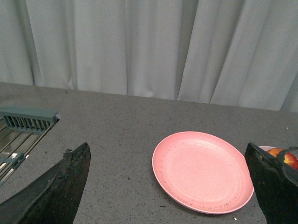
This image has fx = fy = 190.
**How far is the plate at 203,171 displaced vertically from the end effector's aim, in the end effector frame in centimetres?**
down: 26.8 cm

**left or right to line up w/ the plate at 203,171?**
right

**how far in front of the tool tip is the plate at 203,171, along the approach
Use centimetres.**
23.3 cm

